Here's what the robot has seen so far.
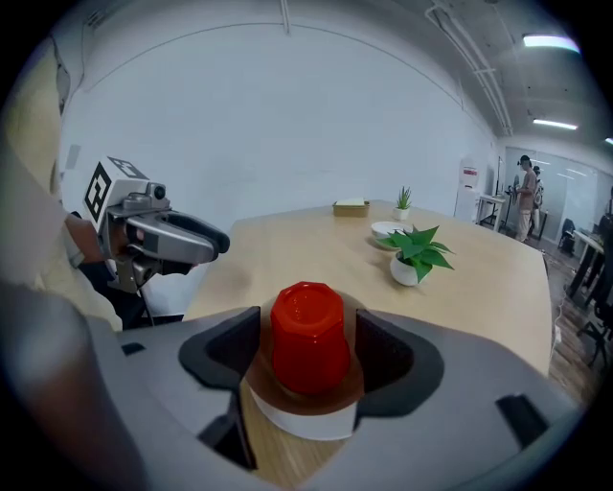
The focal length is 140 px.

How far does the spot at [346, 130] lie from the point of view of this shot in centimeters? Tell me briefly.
81.2 cm.
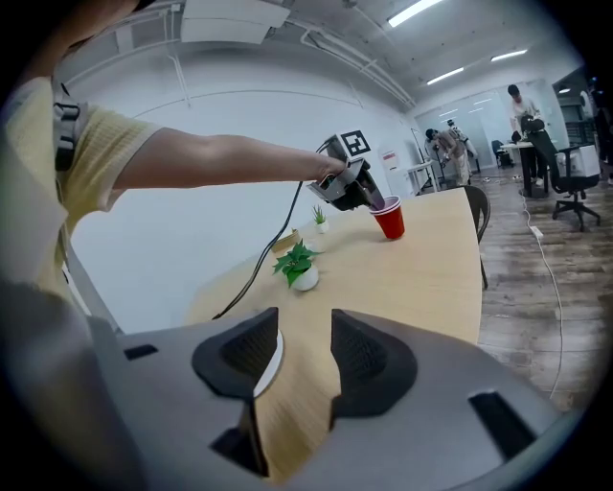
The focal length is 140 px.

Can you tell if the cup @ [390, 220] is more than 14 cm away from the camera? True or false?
true
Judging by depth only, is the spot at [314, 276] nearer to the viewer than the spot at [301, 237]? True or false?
true
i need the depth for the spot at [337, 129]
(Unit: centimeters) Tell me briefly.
Close to 154.6 cm.
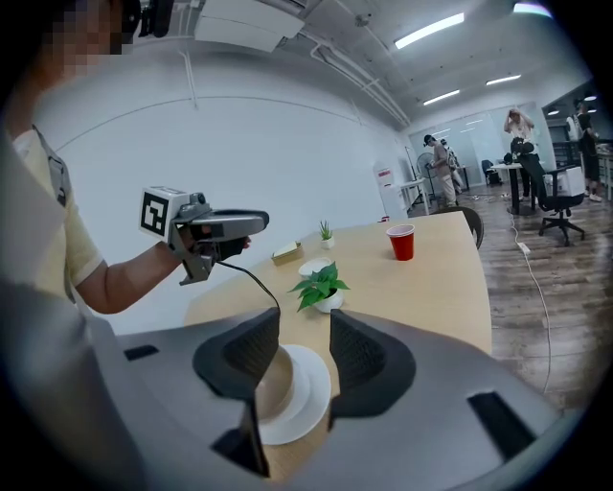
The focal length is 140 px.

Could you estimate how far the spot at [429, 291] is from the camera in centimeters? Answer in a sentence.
It's about 21.8 cm away.
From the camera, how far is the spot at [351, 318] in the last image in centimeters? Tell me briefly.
Close to 8.8 cm.
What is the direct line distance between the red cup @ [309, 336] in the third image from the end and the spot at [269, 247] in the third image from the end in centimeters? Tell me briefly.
Straight line: 35.0 cm.
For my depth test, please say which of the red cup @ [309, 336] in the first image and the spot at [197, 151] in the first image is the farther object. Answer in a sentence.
The spot at [197, 151] in the first image lies farther out.
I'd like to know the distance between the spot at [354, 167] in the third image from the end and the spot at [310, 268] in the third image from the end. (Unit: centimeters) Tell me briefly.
About 90.9 cm.
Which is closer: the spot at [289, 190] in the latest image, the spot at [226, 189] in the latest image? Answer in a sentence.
The spot at [226, 189] in the latest image is closest.
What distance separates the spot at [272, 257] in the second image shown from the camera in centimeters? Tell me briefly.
About 66.7 cm.
